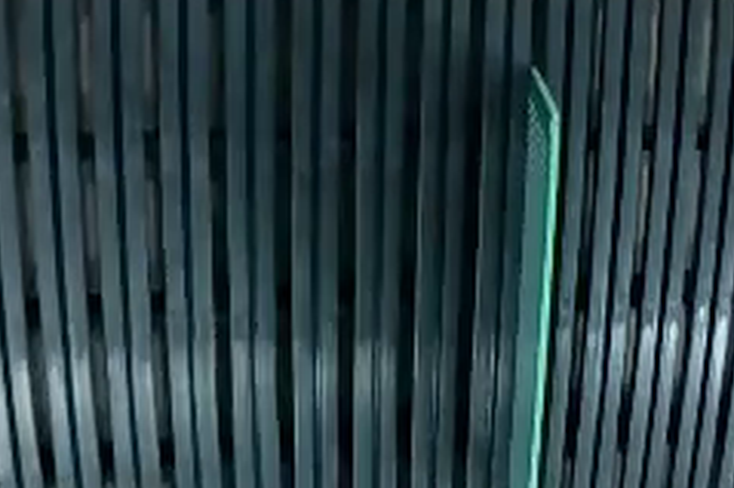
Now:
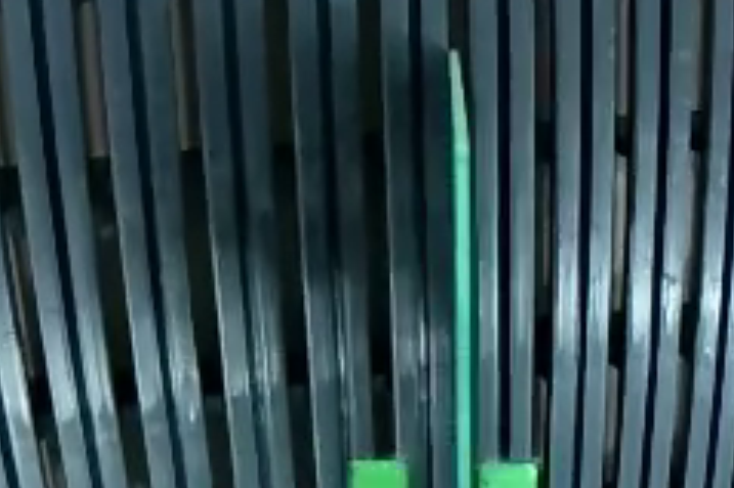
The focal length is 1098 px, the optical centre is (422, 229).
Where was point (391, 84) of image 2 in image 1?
[488, 86]
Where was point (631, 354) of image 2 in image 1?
[645, 308]
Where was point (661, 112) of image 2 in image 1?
[676, 122]
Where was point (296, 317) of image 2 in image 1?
[408, 253]
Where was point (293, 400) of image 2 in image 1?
[400, 315]
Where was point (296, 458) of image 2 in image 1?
[398, 360]
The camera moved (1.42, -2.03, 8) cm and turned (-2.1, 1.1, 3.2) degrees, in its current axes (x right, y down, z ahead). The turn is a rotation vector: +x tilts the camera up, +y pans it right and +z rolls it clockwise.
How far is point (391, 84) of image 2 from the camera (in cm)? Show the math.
In image 1: (488, 86)
Lens distortion: small
Without the rotation = (488, 86) rotated by (2.1, -1.1, -3.2) degrees = (458, 42)
Disparity in x = 458 - 391 = 67 px
Pixels from centre = 458 - 422 = 36 px
Depth = (focal length · move right - pixels from centre · move ahead) / disparity = (1098 · 1.42 - 36 · 8) / 67 = (1559.16 - 288) / 67 = 1271.16 / 67 = 19.0 cm
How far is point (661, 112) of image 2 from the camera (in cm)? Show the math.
In image 1: (676, 122)
Lens distortion: small
Without the rotation = (676, 122) rotated by (2.1, -1.1, -3.2) degrees = (647, 68)
Disparity in y = 68 - 112 = -44 px
Pixels from centre = 68 - 229 = -161 px
Depth = (focal length · move down - pixels from centre · move ahead) / disparity = (1098 · (-2.03) - (-161) · 8) / (-44) = (-2228.94 - (-1288)) / (-44) = -940.94 / (-44) = 21.4 cm
